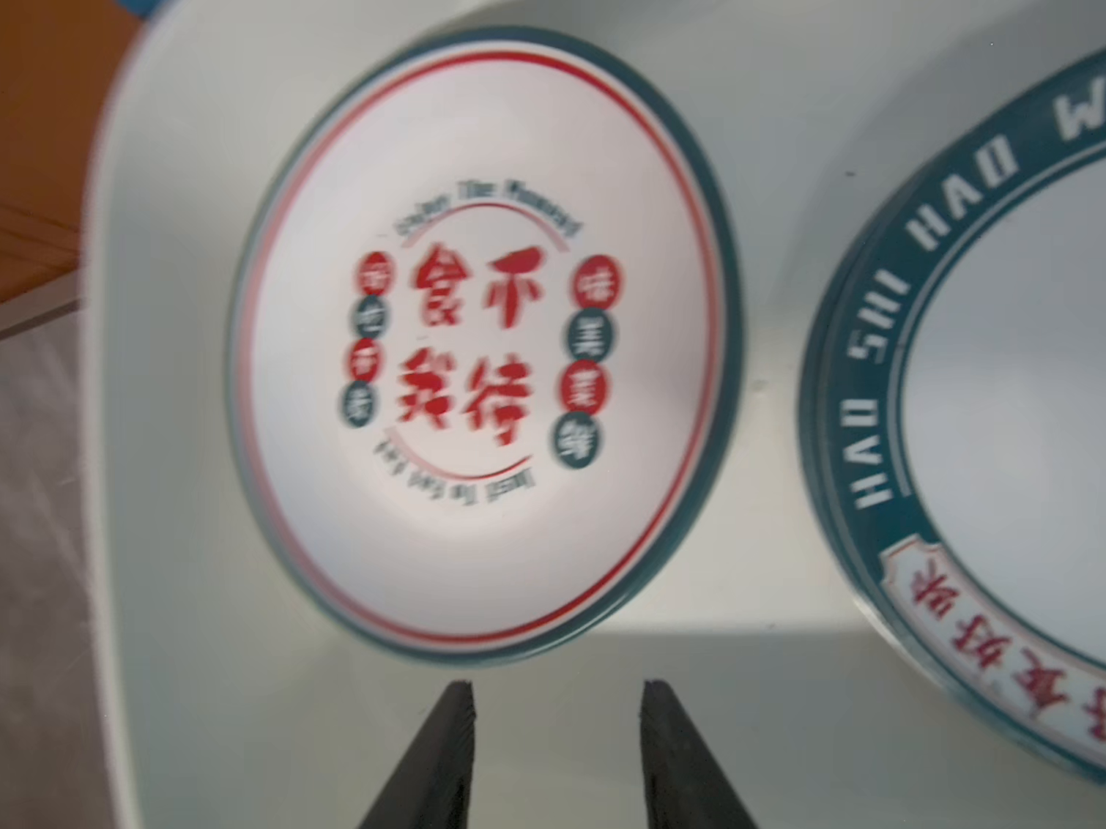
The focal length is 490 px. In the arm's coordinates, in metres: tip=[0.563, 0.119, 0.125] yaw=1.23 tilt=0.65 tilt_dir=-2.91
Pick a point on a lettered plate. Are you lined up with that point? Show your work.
Lettered plate: at (486, 337)
Where the gripper would land if it went straight down: (629, 611)
Error right in the picture ≈ -0.057 m
Error up in the picture ≈ 0.088 m
Picture right, in the arm's axes = (cos(yaw), sin(yaw)) = (cos(1.23), sin(1.23)) = (0.334, 0.942)
Picture up, in the arm's axes = (-sin(yaw), cos(yaw)) = (-0.942, 0.334)
Move = error right * picture right + error up * picture up = -0.057 * (0.334, 0.942) + 0.088 * (-0.942, 0.334) = (-0.102, -0.024) m
Goal = tip + move = (0.563, 0.119) + (-0.102, -0.024) = (0.461, 0.095) m
Length of the move = sqrt((-0.102)^2 + (-0.024)^2) = 0.105 m
Lined up (within 0.02 m)? 0.105 >= 0.02, so no
